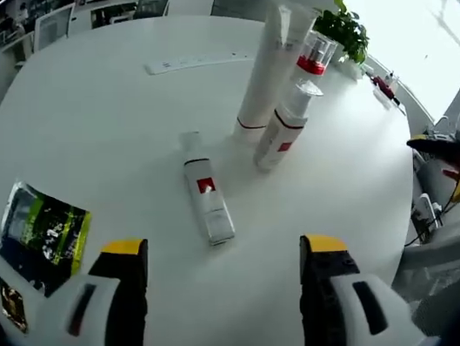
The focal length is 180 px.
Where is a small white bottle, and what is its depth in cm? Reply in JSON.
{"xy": [288, 119], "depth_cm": 16.3}
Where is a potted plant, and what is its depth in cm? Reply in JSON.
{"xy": [340, 26], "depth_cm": 58.1}
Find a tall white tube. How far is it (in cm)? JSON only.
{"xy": [290, 20], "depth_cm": 12.3}
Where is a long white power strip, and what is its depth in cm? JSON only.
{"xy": [161, 67], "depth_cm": 33.9}
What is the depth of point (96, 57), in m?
0.338
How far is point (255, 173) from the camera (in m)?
0.226
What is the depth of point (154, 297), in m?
0.118
